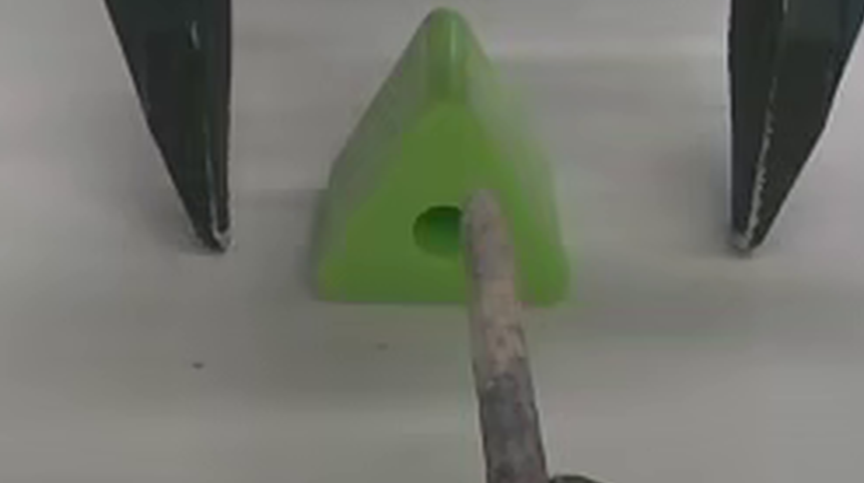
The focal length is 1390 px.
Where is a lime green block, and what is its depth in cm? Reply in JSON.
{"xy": [438, 141], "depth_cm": 16.8}
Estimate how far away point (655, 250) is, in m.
0.189
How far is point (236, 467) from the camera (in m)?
0.156
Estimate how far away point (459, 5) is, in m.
0.249
